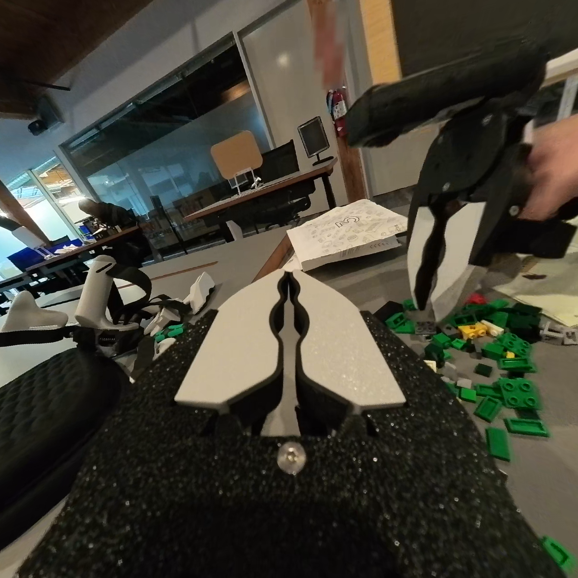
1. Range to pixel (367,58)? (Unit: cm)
285.9 cm.
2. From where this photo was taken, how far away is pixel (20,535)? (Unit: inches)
5.8 in.
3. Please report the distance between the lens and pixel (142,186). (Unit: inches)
174.3 in.
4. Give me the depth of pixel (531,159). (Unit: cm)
16.8 cm.
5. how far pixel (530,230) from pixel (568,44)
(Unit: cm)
34.4 cm.
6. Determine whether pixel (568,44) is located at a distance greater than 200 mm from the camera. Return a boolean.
True
